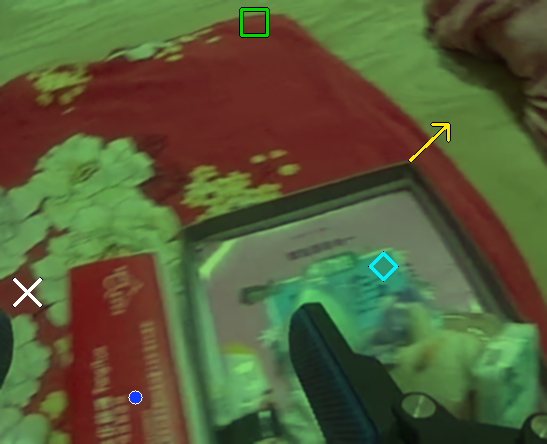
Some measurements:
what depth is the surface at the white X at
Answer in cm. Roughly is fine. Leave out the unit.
41

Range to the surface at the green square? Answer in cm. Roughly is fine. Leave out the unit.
74

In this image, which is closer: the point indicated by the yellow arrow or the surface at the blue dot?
surface at the blue dot

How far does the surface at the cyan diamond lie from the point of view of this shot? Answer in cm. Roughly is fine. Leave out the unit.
40

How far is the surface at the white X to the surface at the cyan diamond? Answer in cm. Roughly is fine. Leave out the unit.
33

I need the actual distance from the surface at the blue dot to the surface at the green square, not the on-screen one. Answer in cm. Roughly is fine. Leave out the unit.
65

